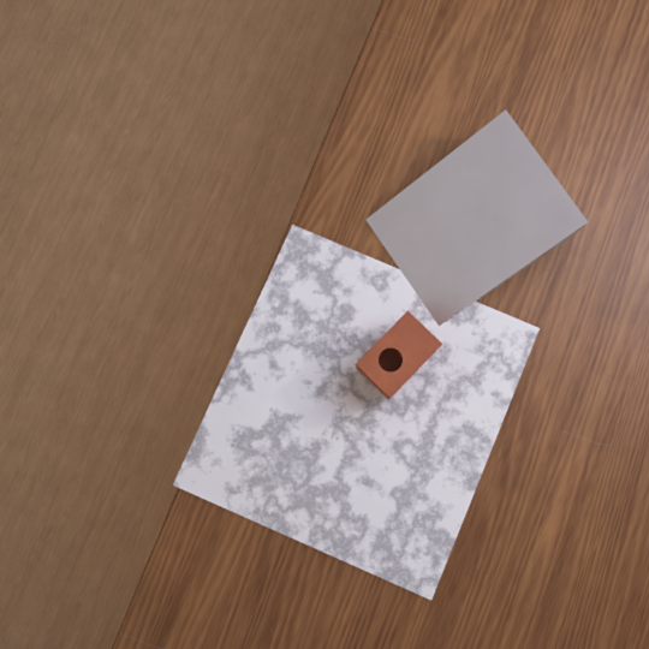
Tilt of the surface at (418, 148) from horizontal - 0°
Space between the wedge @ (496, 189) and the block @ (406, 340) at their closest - 2.0 cm
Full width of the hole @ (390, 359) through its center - 2.4 cm
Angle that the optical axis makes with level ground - 81°
